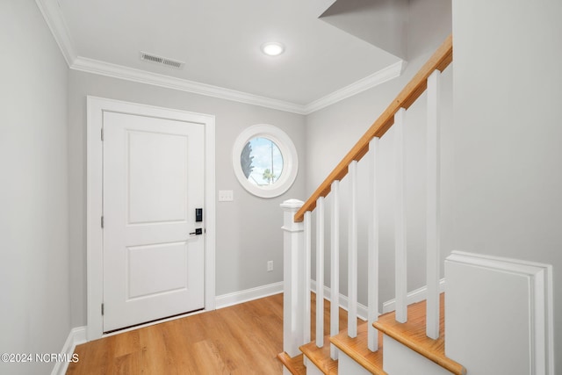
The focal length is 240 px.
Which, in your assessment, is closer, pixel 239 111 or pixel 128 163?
pixel 128 163

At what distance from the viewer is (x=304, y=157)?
324 cm

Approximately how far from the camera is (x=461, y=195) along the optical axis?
70 centimetres

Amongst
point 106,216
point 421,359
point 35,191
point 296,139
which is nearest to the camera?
point 421,359

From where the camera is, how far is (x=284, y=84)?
2.54 m

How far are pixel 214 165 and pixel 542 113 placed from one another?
95.5 inches

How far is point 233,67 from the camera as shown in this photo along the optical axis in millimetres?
2168

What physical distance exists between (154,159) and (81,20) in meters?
1.10

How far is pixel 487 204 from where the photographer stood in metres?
0.64

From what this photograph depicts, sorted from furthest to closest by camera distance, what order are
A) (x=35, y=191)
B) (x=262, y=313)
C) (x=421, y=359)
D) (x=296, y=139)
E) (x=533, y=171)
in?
(x=296, y=139), (x=262, y=313), (x=35, y=191), (x=421, y=359), (x=533, y=171)

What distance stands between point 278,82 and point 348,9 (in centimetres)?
97

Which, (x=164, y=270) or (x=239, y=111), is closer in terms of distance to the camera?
(x=164, y=270)

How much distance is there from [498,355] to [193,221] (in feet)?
7.78

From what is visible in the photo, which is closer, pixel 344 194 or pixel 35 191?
pixel 35 191

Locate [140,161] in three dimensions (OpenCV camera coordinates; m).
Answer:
(-1.30, -0.24, 2.24)

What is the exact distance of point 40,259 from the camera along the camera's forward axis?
1.36 meters

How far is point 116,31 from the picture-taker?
65.7 inches

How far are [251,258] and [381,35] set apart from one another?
8.14 ft

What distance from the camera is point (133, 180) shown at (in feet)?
7.28

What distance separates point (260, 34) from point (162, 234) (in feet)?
6.33

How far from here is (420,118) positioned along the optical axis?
6.47 ft

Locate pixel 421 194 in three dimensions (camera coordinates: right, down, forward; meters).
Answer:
(1.12, 0.06, 1.93)

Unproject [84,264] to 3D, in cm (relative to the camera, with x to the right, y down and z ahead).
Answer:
(-163, 64, 202)
